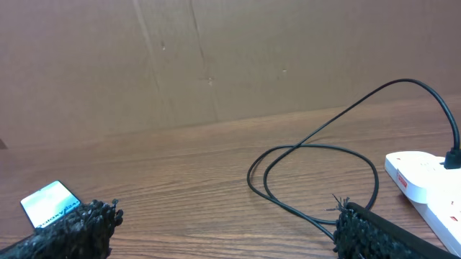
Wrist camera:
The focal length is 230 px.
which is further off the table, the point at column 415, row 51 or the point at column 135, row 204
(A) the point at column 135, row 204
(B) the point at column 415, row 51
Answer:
(B)
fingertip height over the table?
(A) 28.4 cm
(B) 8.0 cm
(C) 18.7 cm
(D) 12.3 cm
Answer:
(C)
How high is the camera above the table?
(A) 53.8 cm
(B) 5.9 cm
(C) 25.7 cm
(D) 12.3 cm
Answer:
(C)
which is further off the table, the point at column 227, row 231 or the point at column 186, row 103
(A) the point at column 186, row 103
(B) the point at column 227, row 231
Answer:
(A)
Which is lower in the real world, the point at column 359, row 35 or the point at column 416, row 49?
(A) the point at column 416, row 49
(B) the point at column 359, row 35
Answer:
(A)
